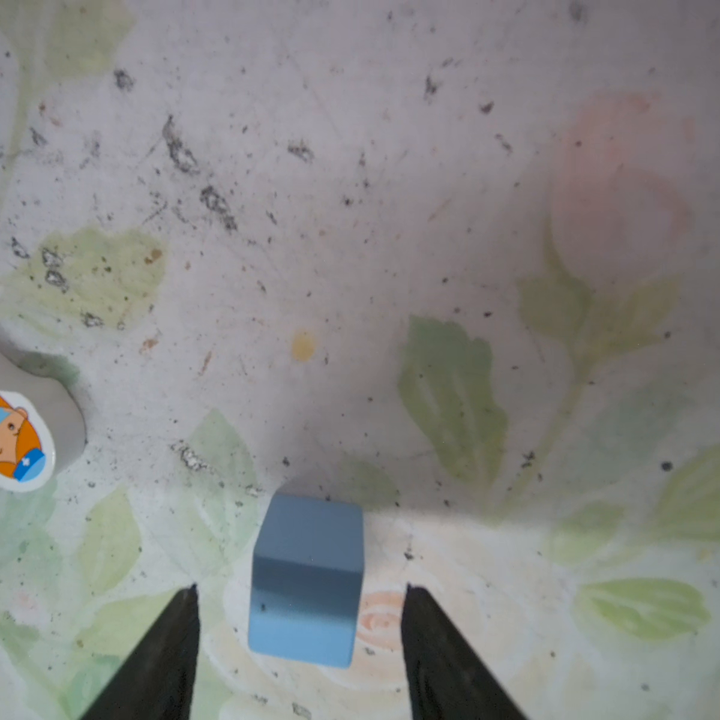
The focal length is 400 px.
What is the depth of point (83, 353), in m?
0.129
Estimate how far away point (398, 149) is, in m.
0.104
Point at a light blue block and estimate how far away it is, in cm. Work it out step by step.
Location: (309, 543)
Edge pixels: (252, 573), (361, 587)
Span in pixels = sqrt((361 - 252)^2 + (587 - 573)^2) = 110 px
Actual span: about 2.9 cm
Depth = focal length * actual span / span in pixels = 400 * 2.9 / 110 = 10.5 cm
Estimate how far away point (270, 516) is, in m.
0.121
